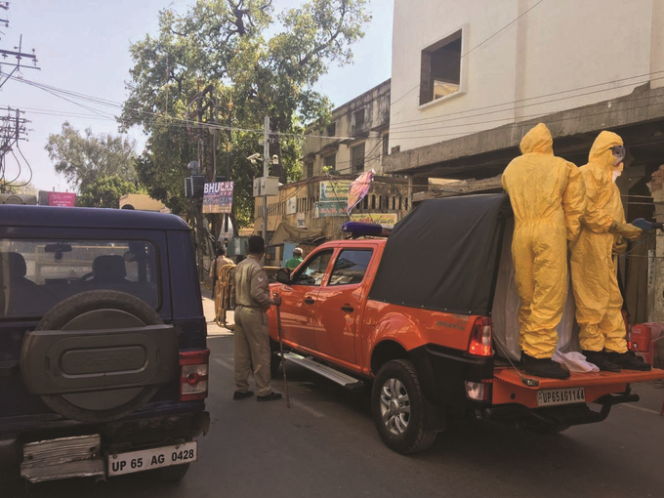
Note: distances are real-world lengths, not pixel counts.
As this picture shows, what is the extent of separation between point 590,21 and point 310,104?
624 inches

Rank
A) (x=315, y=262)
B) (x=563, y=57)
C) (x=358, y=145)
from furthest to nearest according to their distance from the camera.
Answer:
(x=358, y=145) → (x=563, y=57) → (x=315, y=262)

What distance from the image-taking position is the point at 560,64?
377 inches

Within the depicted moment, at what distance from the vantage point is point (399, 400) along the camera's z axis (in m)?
4.26

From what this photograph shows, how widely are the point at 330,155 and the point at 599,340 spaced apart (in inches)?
814

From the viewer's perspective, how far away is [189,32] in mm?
24016

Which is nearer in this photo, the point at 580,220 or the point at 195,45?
the point at 580,220

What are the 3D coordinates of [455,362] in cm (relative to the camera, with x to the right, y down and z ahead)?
(87, 80, 367)

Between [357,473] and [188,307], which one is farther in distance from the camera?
[357,473]

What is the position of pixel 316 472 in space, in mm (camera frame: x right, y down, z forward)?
(-112, 1655, 3859)

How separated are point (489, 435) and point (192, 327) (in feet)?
10.3

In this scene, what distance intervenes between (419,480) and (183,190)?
927 inches

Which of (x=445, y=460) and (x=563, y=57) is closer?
(x=445, y=460)

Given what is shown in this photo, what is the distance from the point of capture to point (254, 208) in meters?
26.1

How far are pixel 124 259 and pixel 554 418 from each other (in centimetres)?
319

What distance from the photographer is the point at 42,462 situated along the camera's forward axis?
272cm

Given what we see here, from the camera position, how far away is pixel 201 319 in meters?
3.27

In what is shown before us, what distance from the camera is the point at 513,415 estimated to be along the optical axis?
12.3 ft

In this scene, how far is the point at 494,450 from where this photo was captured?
14.7ft

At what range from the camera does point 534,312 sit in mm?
3805

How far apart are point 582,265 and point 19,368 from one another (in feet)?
13.2

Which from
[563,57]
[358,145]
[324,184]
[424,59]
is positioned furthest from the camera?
[358,145]

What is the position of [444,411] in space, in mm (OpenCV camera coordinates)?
(880, 1269, 4059)
